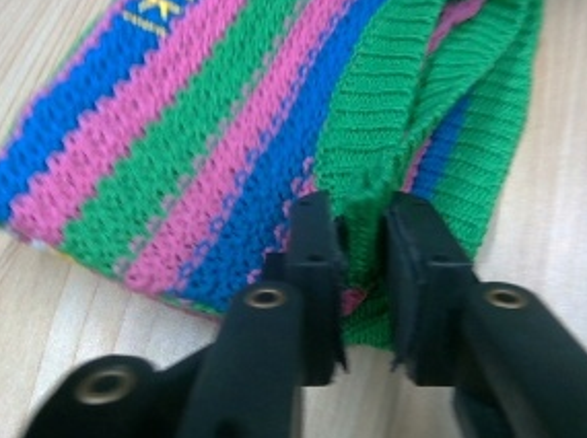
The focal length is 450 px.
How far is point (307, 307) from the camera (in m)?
0.078
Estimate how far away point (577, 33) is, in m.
0.141
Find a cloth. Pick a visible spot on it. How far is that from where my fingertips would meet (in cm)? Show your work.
Where the fingertips would meet: pixel (365, 244), depth ≈ 11.2 cm
Cloth: pixel (233, 99), depth ≈ 11.7 cm
Ahead = object depth - fingertip depth = 11.7 - 11.2 = 0.5 cm
Right of the fingertips ≈ -3.4 cm
Down from the fingertips ≈ -3.8 cm
Straight-line distance = √(ahead² + right² + down²) = √(0.5² + (-3.4)² + (-3.8)²) = 5.1 cm
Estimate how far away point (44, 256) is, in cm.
13.6
